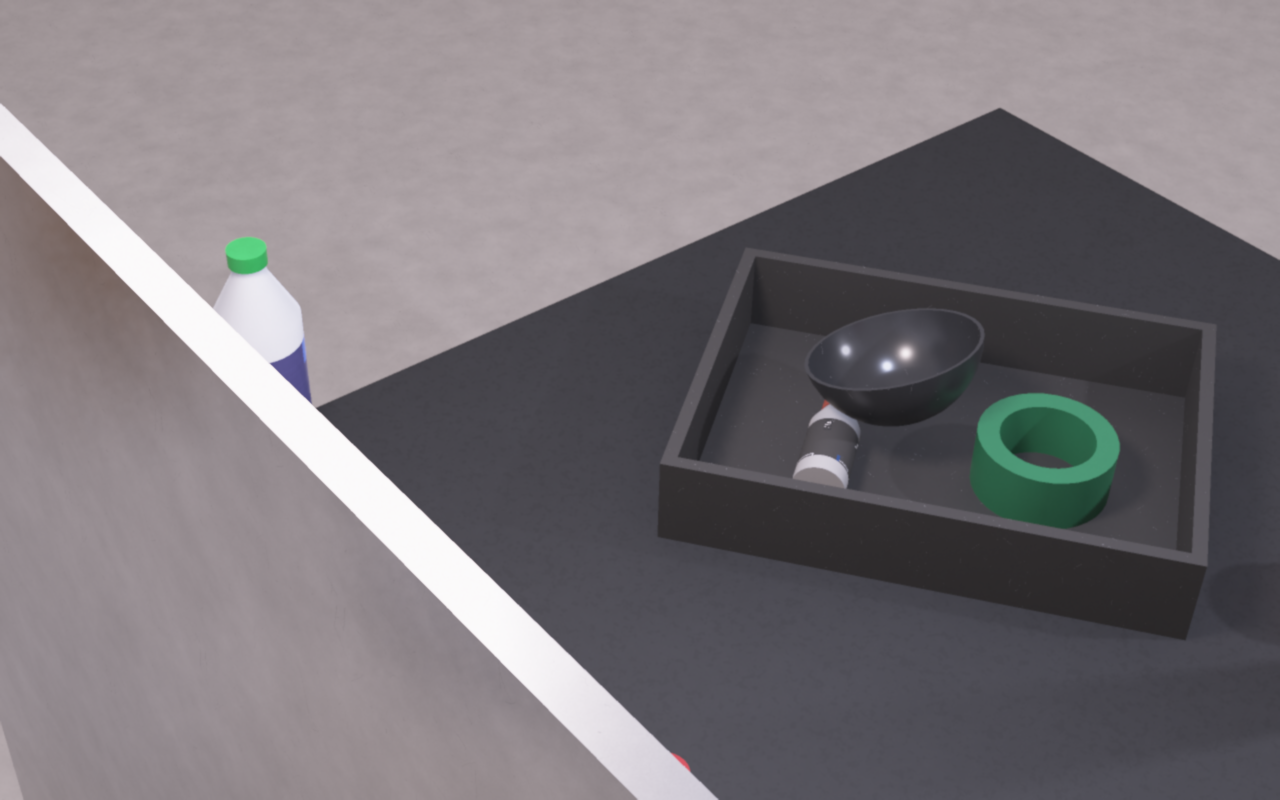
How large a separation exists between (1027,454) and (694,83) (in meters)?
2.36

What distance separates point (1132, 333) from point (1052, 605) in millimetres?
295

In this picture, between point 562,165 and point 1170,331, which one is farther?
point 562,165

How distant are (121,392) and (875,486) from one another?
75.0cm

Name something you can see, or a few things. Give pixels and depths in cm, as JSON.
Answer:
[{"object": "bottle", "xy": [828, 448], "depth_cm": 144.6}]

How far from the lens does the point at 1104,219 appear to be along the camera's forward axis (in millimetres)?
1793

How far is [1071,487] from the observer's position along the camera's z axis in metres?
1.41

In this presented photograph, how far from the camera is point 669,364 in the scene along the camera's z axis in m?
1.60

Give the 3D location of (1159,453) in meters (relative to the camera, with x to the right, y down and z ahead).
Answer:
(0.426, 0.044, 1.515)

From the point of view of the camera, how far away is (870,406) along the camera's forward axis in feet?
4.67

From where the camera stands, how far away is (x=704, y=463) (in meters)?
1.38

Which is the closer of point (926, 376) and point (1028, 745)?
point (1028, 745)

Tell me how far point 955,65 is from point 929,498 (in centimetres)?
253.5

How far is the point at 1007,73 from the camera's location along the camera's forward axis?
3.82m

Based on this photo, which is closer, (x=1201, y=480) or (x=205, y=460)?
(x=205, y=460)

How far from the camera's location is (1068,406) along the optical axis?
1484mm

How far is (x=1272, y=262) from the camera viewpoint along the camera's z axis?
1.74 m

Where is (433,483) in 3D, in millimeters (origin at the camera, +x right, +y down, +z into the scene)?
(-165, 67, 1474)
